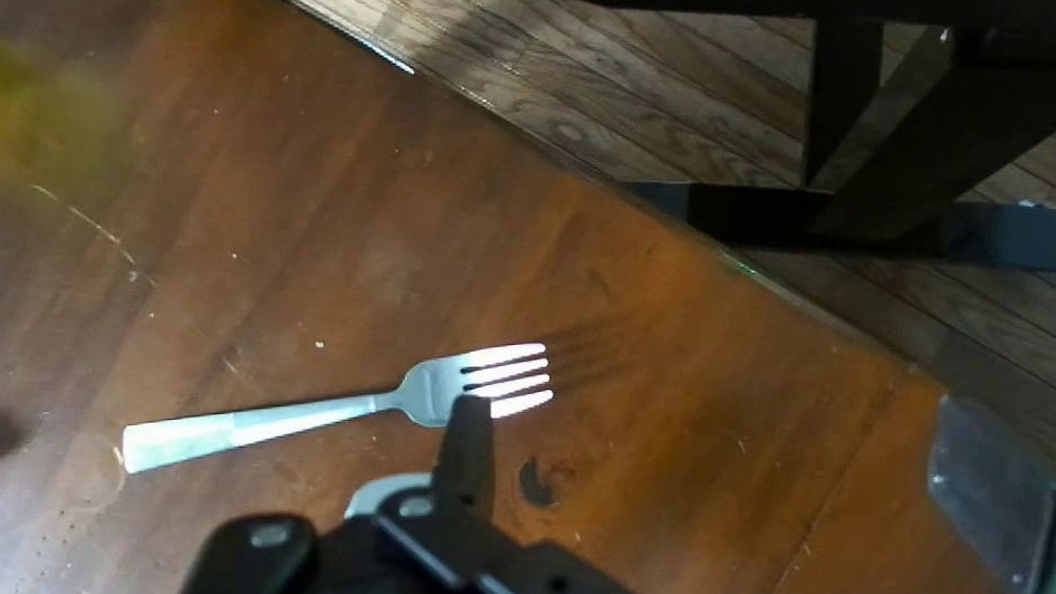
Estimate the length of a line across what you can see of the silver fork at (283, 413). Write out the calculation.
Actual span: about 18.7 cm
Opposite edges: (123, 438), (547, 374)
Span in the image = sqrt((547 - 123)^2 + (438 - 374)^2) = 429 px
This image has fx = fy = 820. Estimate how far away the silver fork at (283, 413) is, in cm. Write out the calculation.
Depth = focal length * actual span / span in the image = 820 * 18.7 / 429 = 35.7 cm
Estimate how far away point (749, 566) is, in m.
0.312
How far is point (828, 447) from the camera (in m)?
0.313
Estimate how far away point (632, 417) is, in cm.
32.5
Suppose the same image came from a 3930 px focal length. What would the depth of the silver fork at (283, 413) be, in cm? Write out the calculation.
Depth = focal length * actual span / span in the image = 3930 * 18.7 / 429 = 171.3 cm
